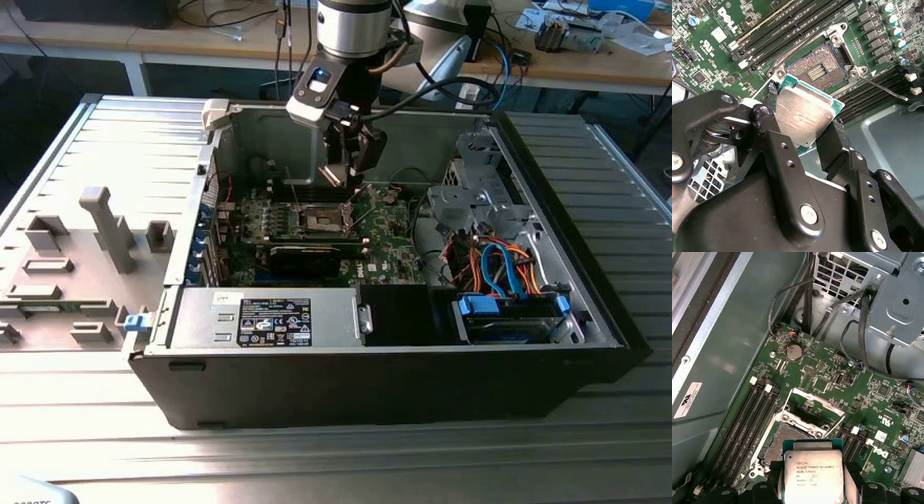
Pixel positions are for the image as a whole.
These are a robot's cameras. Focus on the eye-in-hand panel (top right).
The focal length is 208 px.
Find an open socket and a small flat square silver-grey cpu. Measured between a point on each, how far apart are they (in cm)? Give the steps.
Open socket: at (822, 65), depth ≈ 23.8 cm
Small flat square silver-grey cpu: at (803, 118), depth ≈ 14.4 cm
Gap across the image ≈ 7.0 cm
Depth gap = 23.8 - 14.4 = 9.4 cm
Distance = √(gap across the image² + depth gap²) = √(7.0² + 9.4²) = 11.7 cm
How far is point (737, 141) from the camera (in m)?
0.118
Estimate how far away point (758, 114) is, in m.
0.114
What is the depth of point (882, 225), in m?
0.074
